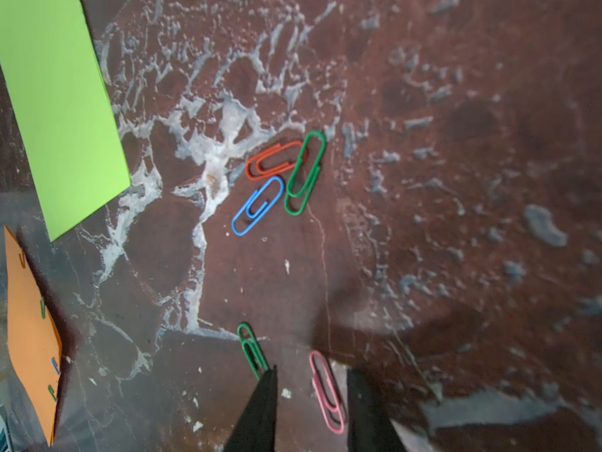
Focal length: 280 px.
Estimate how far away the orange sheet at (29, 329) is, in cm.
28.9
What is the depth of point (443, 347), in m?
0.081
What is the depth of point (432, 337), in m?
0.082
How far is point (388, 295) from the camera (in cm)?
8.7
